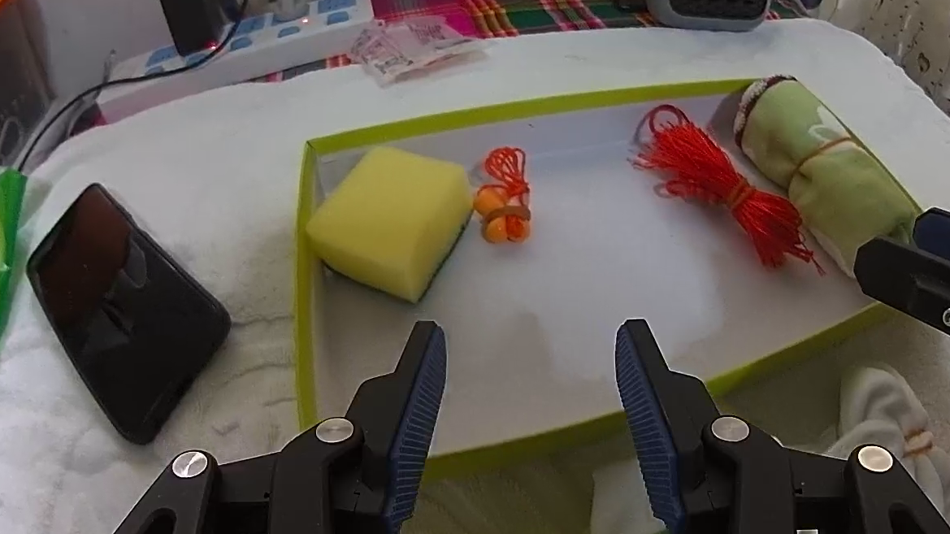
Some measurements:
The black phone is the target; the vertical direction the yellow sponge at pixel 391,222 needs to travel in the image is down.
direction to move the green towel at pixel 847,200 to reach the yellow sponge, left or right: left
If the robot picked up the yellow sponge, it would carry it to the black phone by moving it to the left in the frame.
